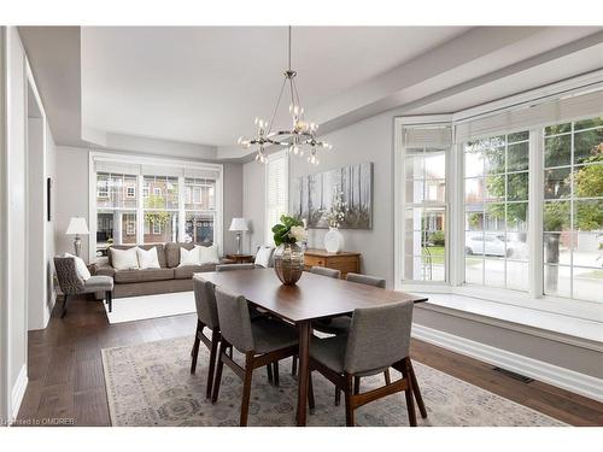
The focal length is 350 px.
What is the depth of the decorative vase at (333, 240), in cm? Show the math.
Opposite edges: (333, 227), (333, 253)
Physical size ≈ 35.8 cm
Size in the image = 253 − 227 = 26 px
Distance = focal length × physical size ÷ size in the image = 350 × 35.8 ÷ 26 = 481.9 cm
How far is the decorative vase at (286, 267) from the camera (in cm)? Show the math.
Opposite edges: (289, 243), (289, 286)
Physical size ≈ 32.8 cm
Size in the image = 286 − 243 = 43 px
Distance = focal length × physical size ÷ size in the image = 350 × 32.8 ÷ 43 = 267.0 cm
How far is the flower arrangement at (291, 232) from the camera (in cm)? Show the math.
Opposite edges: (271, 230), (306, 230)
Physical size ≈ 27.2 cm
Size in the image = 306 − 271 = 35 px
Distance = focal length × physical size ÷ size in the image = 350 × 27.2 ÷ 35 = 272.0 cm
